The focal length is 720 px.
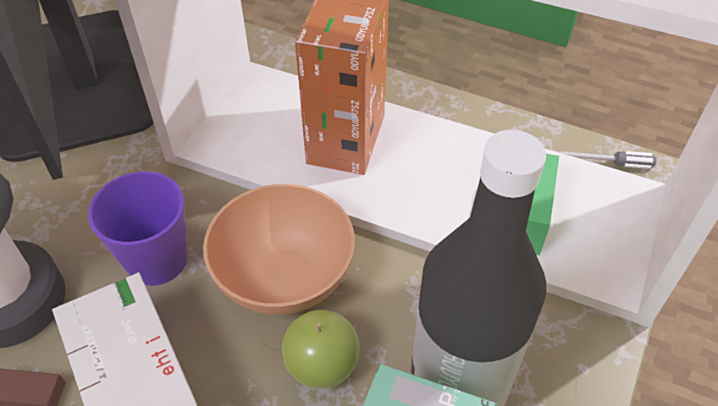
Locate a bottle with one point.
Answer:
[484,279]

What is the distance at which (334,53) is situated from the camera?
61.0 centimetres

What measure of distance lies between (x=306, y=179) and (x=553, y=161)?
0.239 m

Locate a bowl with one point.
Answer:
(279, 248)

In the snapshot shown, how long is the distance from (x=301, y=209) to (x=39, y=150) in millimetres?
233

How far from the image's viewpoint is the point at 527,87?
198.9cm

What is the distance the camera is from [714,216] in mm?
509

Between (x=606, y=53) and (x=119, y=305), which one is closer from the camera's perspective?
(x=119, y=305)

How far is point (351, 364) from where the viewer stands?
0.571 metres

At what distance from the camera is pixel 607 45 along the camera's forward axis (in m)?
2.101

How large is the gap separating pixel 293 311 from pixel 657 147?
1509 mm

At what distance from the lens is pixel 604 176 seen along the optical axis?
0.722m

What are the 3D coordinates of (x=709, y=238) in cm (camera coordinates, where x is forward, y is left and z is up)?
(166.7, -81.1, -8.1)

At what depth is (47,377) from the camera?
58.4cm

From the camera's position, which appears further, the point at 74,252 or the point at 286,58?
the point at 286,58

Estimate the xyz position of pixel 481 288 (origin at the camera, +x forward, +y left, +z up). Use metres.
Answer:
(0.405, -0.069, -0.048)

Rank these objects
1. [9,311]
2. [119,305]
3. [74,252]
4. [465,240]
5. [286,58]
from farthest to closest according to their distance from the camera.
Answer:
[286,58] → [74,252] → [9,311] → [119,305] → [465,240]

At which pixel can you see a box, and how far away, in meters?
(342,81), 0.632 meters

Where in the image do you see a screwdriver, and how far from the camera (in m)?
(621, 158), 0.737 m

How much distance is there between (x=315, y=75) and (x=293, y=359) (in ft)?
0.805

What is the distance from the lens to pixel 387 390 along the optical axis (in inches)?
16.77
